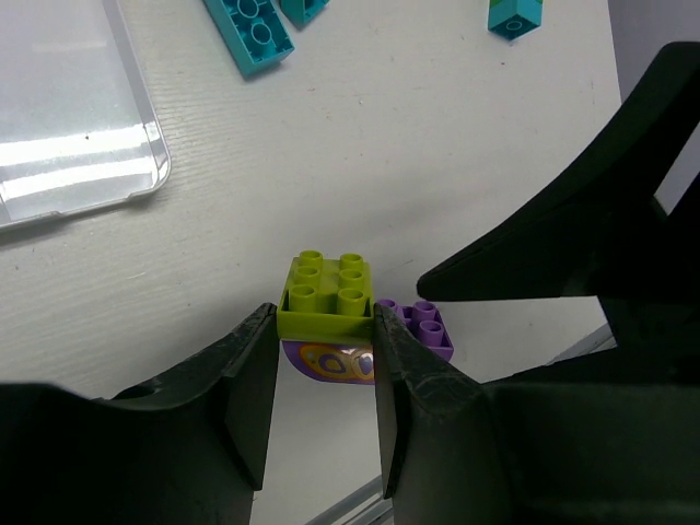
**Let me know the depth of the point at (651,366). Tell me briefly.**
Approximately 10.4 centimetres.

**Quick one: depth of the point at (506,349)? Tell me briefly.**
It's 41.1 centimetres away.

**Any idea how far the point at (432,325) is from the point at (651,366)? Tell me briefly.**
7.5 centimetres

